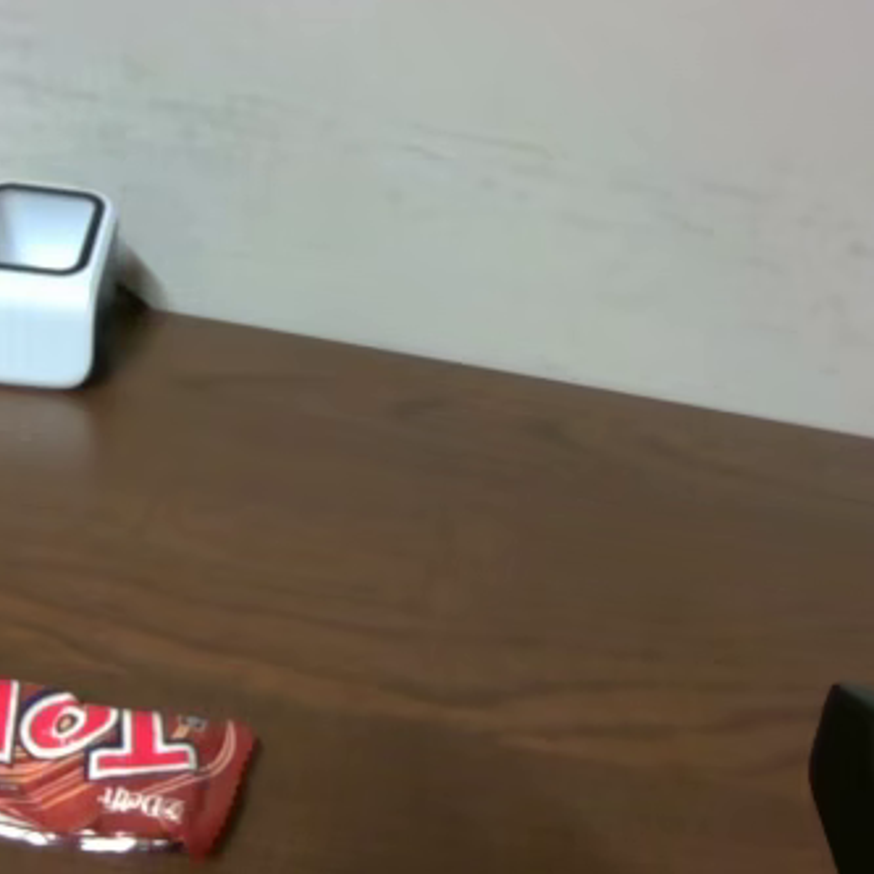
Question: what is distance of the white barcode scanner to the camera
In metres, please.
Answer: Approx. 0.457 meters

Question: Could you work out how far sideways the hand has to go to line up with the white barcode scanner (metres)?
Answer: Left: 0.189 meters

